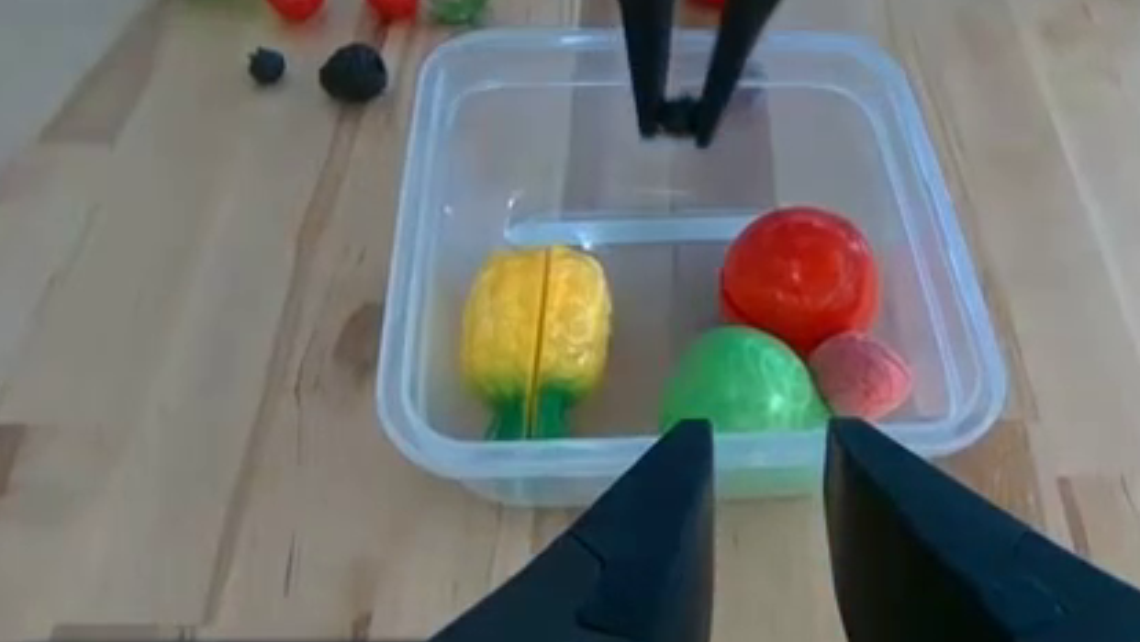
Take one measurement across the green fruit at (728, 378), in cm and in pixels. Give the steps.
Actual size ≈ 4.2 cm
Edges: (670, 378), (810, 378)
Size in pixels = 810 − 670 = 140 px
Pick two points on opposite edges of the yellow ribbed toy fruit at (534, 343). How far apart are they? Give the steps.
Actual size ≈ 4.4 cm
Edges: (463, 343), (607, 343)
Size in pixels = 607 − 463 = 144 px
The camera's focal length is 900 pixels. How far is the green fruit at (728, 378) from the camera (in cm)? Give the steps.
Depth = focal length × actual size ÷ size in pixels = 900 × 4.2 ÷ 140 = 27.0 cm
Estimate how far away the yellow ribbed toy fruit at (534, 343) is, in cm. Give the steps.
Depth = focal length × actual size ÷ size in pixels = 900 × 4.4 ÷ 144 = 27.5 cm
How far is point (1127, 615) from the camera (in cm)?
6.1
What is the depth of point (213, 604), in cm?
24.7
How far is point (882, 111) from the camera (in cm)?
31.4
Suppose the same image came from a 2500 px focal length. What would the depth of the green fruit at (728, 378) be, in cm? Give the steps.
Depth = focal length × actual size ÷ size in pixels = 2500 × 4.2 ÷ 140 = 75.0 cm
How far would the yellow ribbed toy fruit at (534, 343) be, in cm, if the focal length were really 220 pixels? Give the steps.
Depth = focal length × actual size ÷ size in pixels = 220 × 4.4 ÷ 144 = 6.7 cm
